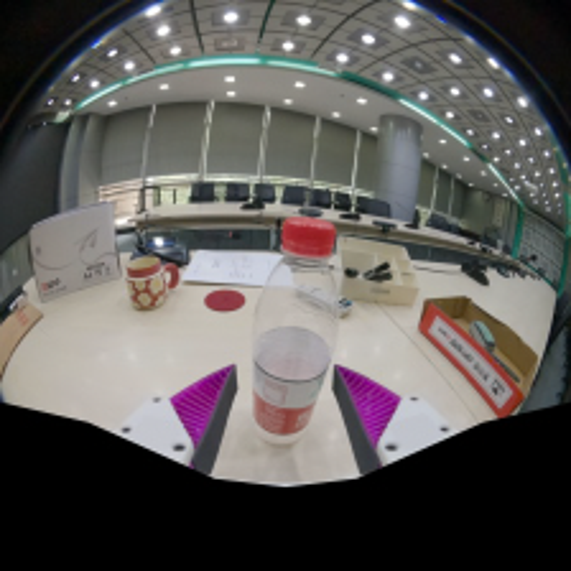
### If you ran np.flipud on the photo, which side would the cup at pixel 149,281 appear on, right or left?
left

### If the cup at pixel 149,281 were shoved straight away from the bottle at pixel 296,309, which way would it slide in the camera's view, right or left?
left

